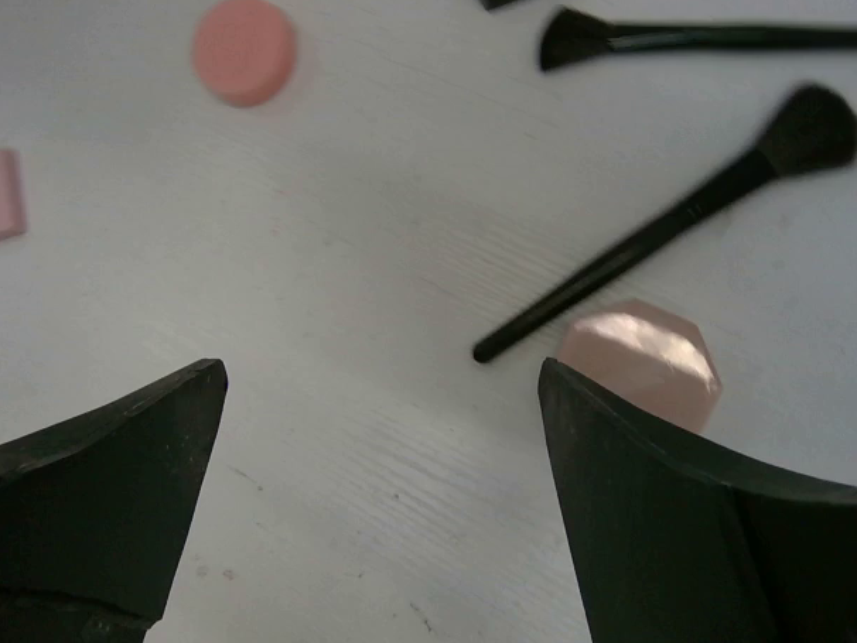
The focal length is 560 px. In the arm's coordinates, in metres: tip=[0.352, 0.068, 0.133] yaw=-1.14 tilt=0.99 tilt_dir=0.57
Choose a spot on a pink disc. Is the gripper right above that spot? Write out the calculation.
Pink disc: pixel (245, 50)
Spot straight below the gripper: (442, 368)
Error right in the picture ~ -0.099 m
Error up in the picture ~ 0.161 m
Picture right, in the arm's axes = (cos(yaw), sin(yaw)) = (cos(-1.14), sin(-1.14)) = (0.418, -0.909)
Picture up, in the arm's axes = (-sin(yaw), cos(yaw)) = (0.909, 0.418)
Move = error right * picture right + error up * picture up = -0.099 * (0.418, -0.909) + 0.161 * (0.909, 0.418) = (0.105, 0.157) m
Target = tip + move = (0.352, 0.068) + (0.105, 0.157) = (0.457, 0.225) m
Length of the move = sqrt(0.105**2 + 0.157**2) = 0.189 m
Lined up (within 0.02 m)? 0.189 >= 0.02, so no
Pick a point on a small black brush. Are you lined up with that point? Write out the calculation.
Small black brush: pixel (811, 137)
Spot straight below the gripper: (442, 368)
Error right in the picture ~ 0.159 m
Error up in the picture ~ 0.099 m
Picture right, in the arm's axes = (cos(yaw), sin(yaw)) = (cos(-1.14), sin(-1.14)) = (0.418, -0.909)
Picture up, in the arm's axes = (-sin(yaw), cos(yaw)) = (0.909, 0.418)
Move = error right * picture right + error up * picture up = 0.159 * (0.418, -0.909) + 0.099 * (0.909, 0.418) = (0.156, -0.103) m
Target = tip + move = (0.352, 0.068) + (0.156, -0.103) = (0.508, -0.035) m
Length of the move = sqrt(0.156**2 + (-0.103)**2) = 0.187 m
Lined up (within 0.02 m)? 0.187 >= 0.02, so no
